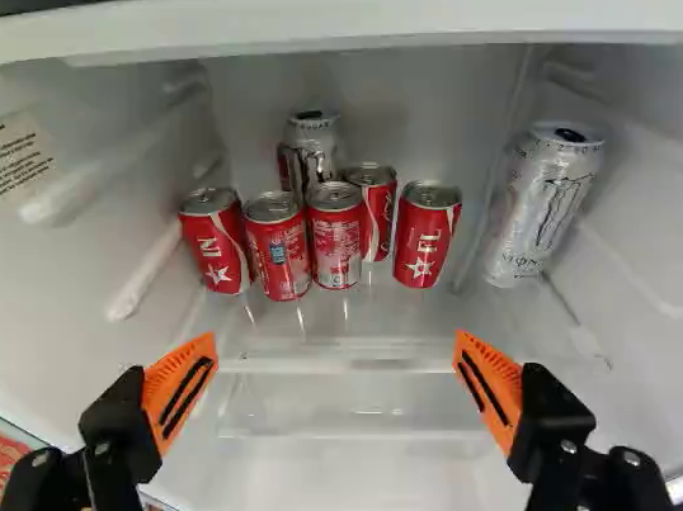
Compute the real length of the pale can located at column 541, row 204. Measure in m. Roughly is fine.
0.15 m
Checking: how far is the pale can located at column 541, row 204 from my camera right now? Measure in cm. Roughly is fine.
25 cm
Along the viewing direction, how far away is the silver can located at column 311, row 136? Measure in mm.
286 mm
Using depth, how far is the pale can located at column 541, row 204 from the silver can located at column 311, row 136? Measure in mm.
212 mm
